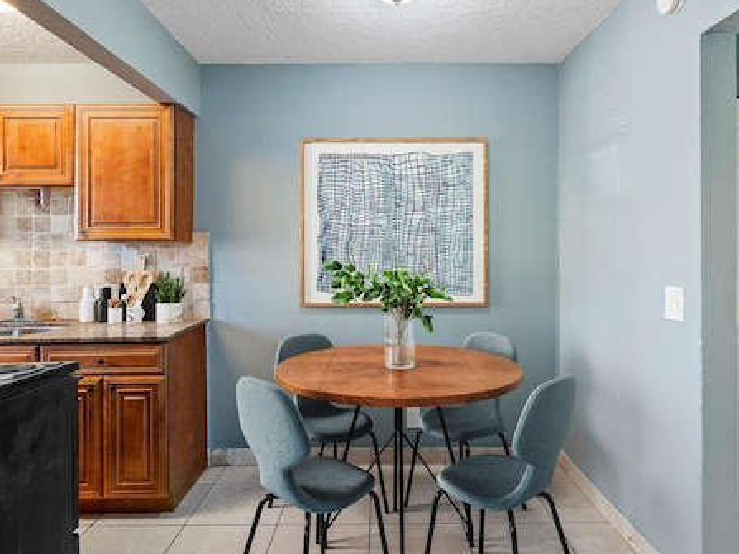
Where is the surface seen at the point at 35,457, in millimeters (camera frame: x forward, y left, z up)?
(1619, 970, -523)

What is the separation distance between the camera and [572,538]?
8.65 ft

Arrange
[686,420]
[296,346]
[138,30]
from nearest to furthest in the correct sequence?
[686,420]
[138,30]
[296,346]

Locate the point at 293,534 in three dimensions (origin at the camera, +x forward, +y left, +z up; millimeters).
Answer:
(2671, 363, -1229)

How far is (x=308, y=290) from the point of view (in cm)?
355

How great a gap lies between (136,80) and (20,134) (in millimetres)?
996

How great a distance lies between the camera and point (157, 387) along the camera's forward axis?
2.85 metres

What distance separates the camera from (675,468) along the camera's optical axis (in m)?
2.21

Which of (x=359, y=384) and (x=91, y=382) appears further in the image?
(x=91, y=382)

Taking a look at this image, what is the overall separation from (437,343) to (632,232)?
1426 mm

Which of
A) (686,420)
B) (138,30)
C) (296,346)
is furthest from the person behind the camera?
(296,346)

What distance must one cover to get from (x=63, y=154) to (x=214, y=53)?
41.7 inches

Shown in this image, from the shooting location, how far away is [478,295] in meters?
3.56

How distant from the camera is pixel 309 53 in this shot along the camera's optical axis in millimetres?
3317

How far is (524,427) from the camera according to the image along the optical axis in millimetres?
1932

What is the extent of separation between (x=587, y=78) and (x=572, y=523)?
7.71 feet

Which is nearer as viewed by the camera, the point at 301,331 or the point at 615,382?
the point at 615,382

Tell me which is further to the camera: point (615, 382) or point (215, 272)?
point (215, 272)

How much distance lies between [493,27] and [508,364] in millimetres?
1782

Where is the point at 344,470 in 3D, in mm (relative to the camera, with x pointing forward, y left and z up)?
(2209, 98, -764)

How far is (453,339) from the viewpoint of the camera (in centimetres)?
357

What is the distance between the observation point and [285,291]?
3555 mm

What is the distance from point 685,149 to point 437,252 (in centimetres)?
167
